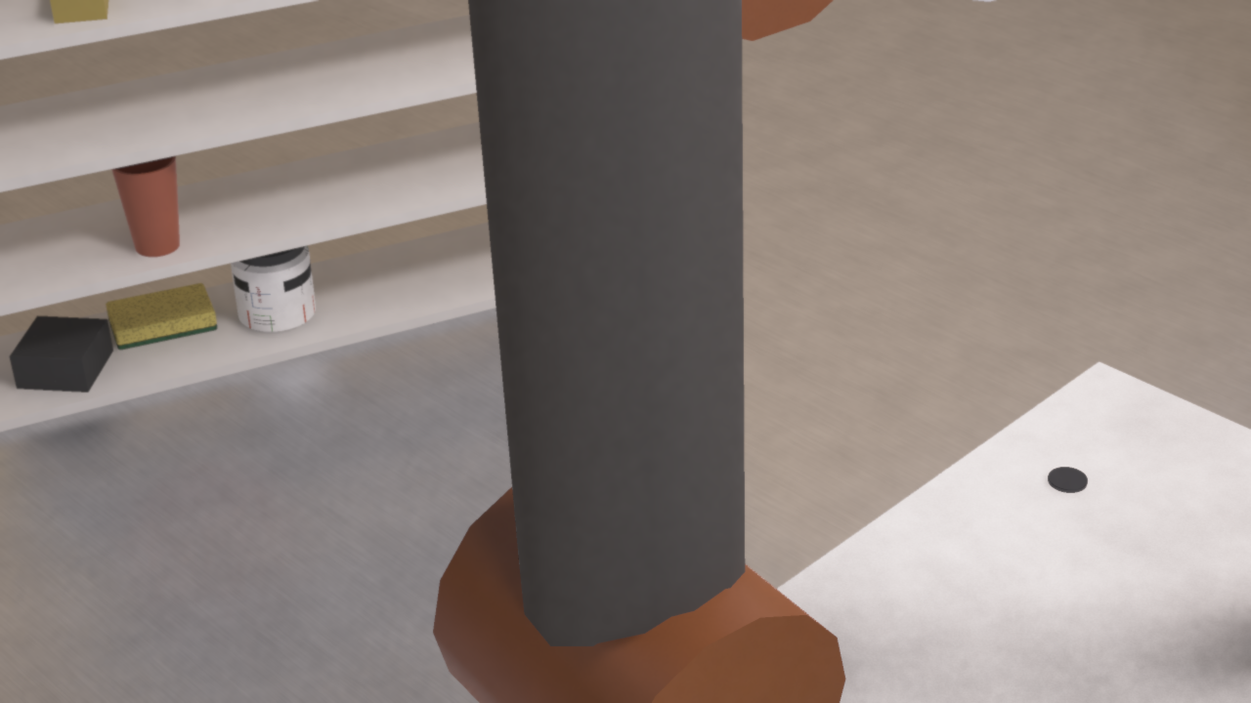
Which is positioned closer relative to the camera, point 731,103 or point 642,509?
point 731,103

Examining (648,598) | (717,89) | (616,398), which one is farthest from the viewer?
(648,598)

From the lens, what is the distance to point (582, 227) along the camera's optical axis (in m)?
0.441

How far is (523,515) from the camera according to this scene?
50.7 centimetres

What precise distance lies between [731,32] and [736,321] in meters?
0.078

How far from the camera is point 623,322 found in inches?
17.88

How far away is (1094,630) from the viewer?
820mm

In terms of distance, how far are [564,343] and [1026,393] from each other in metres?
1.728

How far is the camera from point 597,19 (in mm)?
411

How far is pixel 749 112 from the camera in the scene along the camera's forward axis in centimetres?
271.6

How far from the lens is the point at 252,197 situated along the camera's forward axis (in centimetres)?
221.1

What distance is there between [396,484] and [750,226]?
660 mm

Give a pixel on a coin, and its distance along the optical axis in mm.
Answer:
[1067,479], 904 mm

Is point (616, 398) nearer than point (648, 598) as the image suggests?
Yes

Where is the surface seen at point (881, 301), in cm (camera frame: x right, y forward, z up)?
(30.1, 229.3, 5.9)

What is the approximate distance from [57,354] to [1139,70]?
1579 millimetres

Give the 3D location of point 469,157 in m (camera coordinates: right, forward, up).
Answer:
(-0.183, 2.285, 0.228)

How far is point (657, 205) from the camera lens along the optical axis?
43.9 cm
